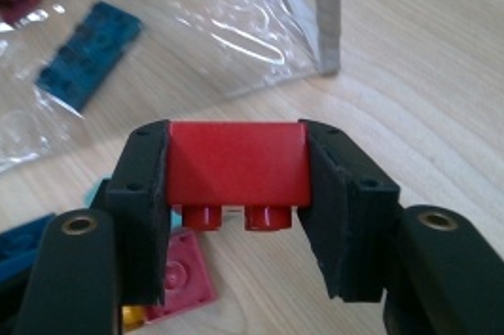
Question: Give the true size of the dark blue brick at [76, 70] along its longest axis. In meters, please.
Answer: Approximately 0.060 metres

